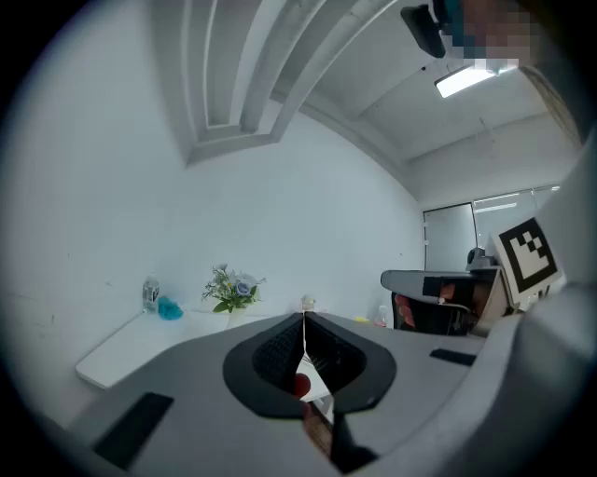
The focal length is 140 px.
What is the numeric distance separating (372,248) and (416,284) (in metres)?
1.33

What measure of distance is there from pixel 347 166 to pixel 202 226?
52.92 inches

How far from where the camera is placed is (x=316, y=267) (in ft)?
3.29

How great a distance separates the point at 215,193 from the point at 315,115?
139.6cm

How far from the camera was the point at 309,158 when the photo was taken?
106.8cm

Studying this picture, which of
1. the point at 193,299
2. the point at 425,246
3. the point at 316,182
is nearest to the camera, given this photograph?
the point at 193,299

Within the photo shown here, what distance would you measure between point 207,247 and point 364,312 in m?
1.40

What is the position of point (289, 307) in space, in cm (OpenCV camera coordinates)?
(-7.7, 45.2, 88.4)

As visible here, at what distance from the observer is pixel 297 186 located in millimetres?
993

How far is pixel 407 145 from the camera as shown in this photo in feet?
5.72

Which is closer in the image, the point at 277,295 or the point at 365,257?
the point at 277,295

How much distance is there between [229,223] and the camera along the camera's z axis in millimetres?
768

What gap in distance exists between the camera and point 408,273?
0.14 metres

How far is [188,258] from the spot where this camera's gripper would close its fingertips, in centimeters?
82.3

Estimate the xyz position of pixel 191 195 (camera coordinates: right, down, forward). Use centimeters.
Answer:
(-63.4, -26.3, 67.6)

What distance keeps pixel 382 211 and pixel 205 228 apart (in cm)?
168.9

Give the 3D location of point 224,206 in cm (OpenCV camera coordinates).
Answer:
(-45.3, -20.2, 76.0)

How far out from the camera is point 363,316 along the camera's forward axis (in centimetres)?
119.8

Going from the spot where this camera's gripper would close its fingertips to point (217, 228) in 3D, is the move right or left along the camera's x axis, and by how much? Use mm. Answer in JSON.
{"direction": "left", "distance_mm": 483}

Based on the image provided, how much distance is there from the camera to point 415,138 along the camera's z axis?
1529mm

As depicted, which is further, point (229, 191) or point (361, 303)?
point (361, 303)

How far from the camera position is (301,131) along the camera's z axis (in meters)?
1.07

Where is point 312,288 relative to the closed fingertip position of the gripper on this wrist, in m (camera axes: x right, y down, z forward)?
(0.077, 0.291, 0.866)

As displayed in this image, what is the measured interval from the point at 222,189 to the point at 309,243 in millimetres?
669

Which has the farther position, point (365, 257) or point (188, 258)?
point (365, 257)

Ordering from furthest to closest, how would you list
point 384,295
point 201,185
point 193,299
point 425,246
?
1. point 425,246
2. point 384,295
3. point 201,185
4. point 193,299

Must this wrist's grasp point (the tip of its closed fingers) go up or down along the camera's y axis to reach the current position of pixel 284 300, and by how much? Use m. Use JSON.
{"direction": "down", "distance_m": 0.341}
